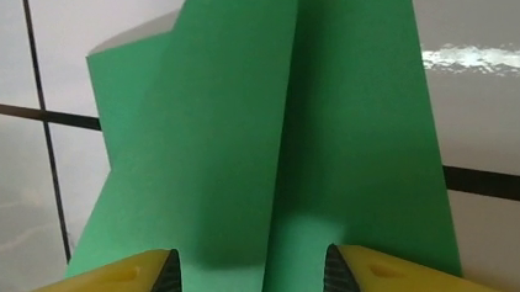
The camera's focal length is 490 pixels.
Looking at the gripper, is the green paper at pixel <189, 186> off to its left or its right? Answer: Left.
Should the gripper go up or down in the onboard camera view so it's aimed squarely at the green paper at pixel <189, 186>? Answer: Up.
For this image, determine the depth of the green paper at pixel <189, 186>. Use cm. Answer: Approximately 9.4 cm.
